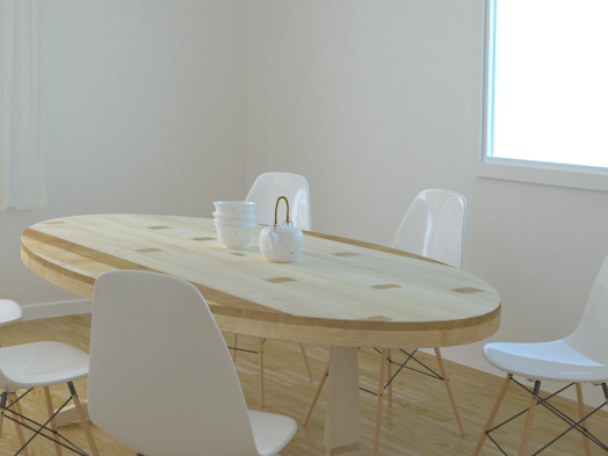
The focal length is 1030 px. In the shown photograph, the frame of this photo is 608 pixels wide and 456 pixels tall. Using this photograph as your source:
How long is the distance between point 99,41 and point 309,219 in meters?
1.85

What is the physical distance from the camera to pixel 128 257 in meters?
3.39

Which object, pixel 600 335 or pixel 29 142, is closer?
pixel 600 335

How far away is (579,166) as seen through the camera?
4.35 m

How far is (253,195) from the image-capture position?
4.73 m

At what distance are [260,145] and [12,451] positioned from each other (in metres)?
2.93

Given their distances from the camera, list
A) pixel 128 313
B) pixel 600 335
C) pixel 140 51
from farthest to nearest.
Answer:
pixel 140 51
pixel 600 335
pixel 128 313

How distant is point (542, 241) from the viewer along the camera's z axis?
4.58 metres

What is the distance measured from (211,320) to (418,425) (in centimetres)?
211

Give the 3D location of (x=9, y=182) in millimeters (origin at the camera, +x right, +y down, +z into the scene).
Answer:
(-1530, -230, 5278)

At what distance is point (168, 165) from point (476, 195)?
1.97 metres

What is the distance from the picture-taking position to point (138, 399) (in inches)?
91.7

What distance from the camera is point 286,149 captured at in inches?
236

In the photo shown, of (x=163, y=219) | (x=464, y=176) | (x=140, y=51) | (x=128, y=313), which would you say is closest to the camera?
(x=128, y=313)

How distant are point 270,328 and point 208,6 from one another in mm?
3736

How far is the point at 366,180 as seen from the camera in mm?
5464

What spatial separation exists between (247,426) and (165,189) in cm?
384

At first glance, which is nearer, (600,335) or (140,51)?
(600,335)

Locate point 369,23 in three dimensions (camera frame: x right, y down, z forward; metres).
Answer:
(0.35, -1.07, 5.35)

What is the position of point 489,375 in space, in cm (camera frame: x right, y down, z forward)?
(83, 66, 486)

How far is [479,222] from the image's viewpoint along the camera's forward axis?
15.9ft

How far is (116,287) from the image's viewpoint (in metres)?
2.25

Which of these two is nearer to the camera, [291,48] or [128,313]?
[128,313]
